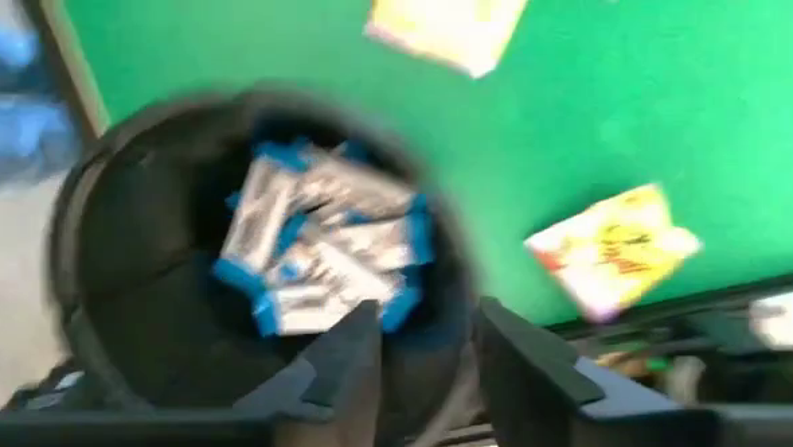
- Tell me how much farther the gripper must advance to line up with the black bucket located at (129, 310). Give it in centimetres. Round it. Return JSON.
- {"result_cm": 10}
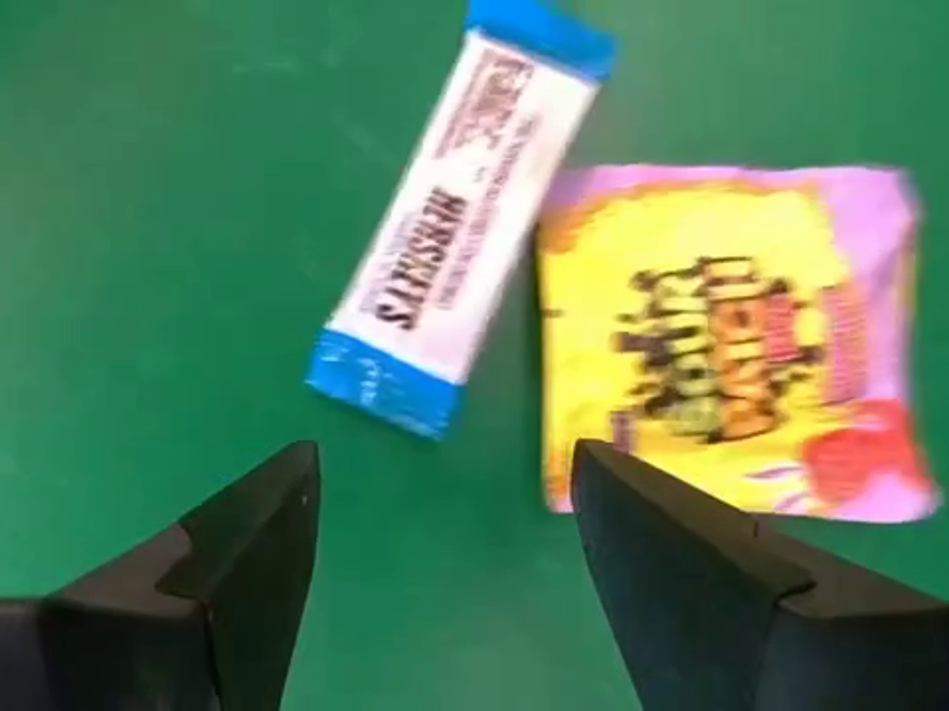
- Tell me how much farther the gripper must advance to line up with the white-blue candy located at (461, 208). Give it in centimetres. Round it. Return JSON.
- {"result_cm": 4}
